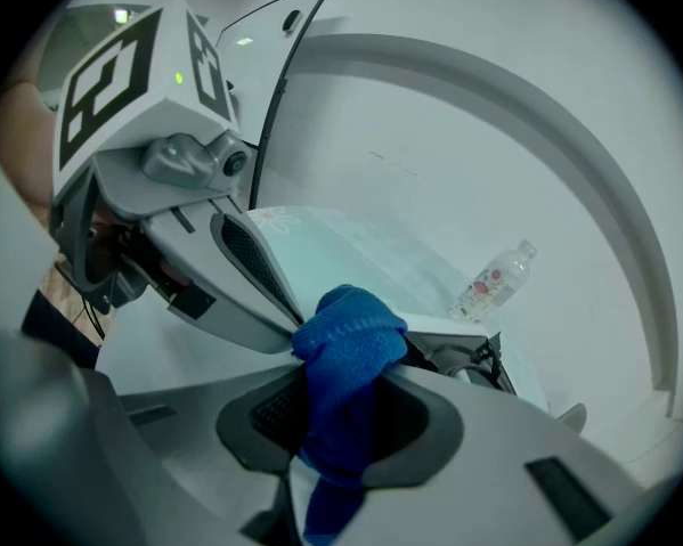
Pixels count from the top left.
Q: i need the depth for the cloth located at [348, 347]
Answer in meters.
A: 0.079m.
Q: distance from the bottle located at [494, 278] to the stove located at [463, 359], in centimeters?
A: 22.7cm.
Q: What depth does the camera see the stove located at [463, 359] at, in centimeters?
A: 15.0cm.
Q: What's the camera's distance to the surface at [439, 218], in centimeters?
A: 64.3cm.
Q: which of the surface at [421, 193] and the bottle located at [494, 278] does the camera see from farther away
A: The surface at [421, 193].
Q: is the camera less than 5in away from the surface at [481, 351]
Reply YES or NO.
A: NO.
